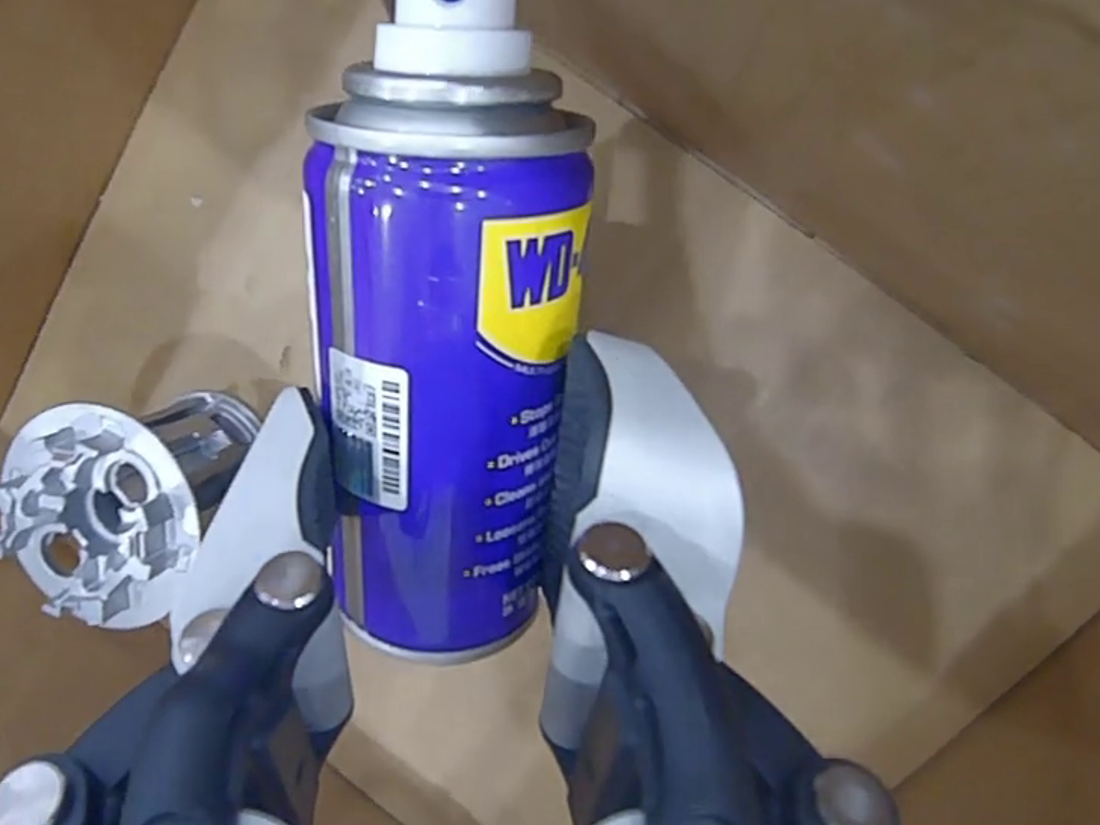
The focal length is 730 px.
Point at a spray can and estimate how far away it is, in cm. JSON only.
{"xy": [452, 179], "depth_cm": 9.1}
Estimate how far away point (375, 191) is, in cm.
9.3
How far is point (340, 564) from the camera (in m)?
0.122
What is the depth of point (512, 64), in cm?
9.5
